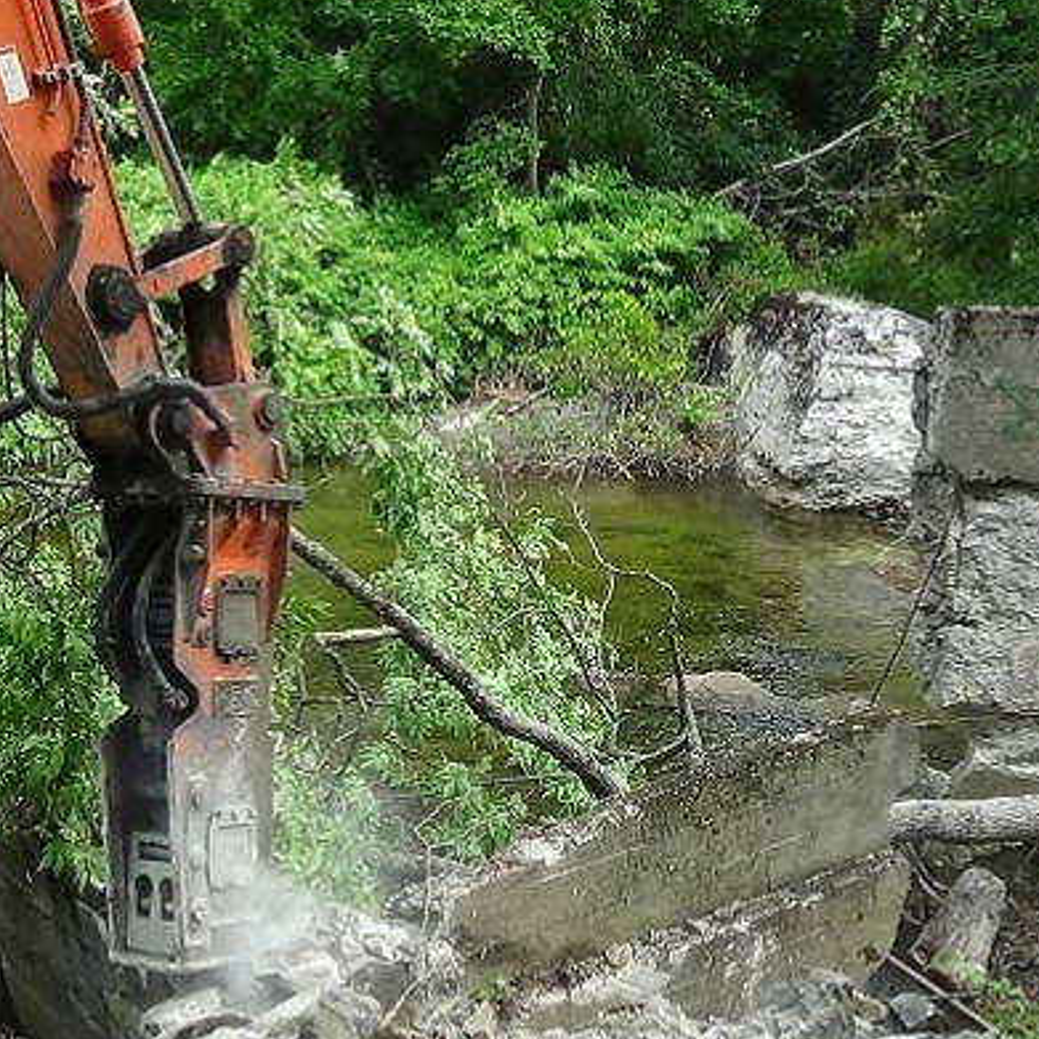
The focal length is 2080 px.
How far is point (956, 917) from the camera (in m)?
6.352
